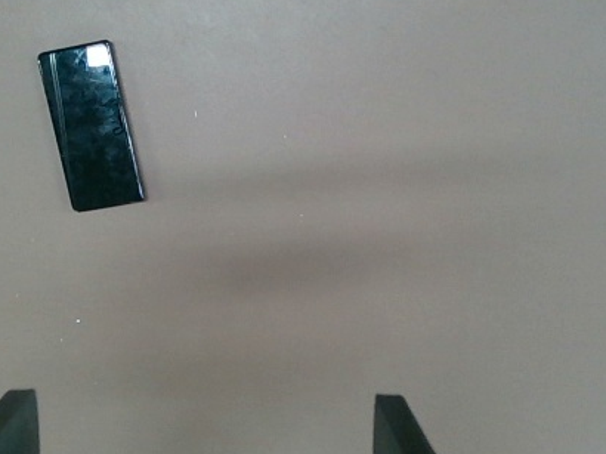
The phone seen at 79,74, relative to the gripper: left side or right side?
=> Left
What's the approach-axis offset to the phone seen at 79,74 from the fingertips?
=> 0.403 m
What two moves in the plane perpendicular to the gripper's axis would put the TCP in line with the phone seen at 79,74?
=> Left 0.148 m and up 0.133 m
